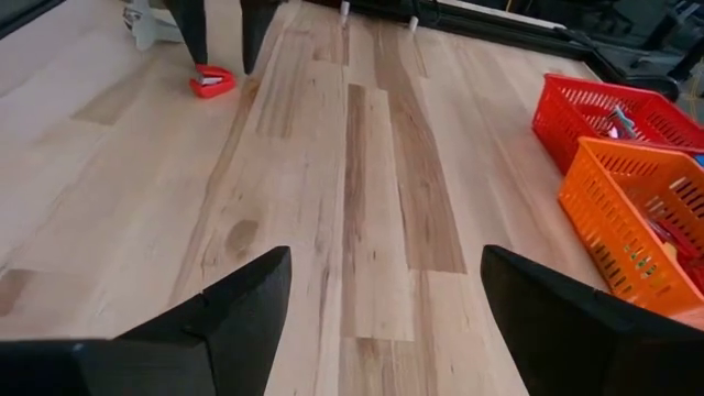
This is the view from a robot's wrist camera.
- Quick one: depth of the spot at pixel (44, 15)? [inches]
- 14.1 in
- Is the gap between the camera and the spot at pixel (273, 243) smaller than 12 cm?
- No
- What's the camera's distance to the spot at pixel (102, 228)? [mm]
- 212 mm
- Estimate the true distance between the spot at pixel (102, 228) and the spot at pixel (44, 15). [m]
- 0.301 m
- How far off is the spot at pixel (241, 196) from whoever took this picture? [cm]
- 25.2 cm
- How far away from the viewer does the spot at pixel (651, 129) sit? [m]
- 0.399 m
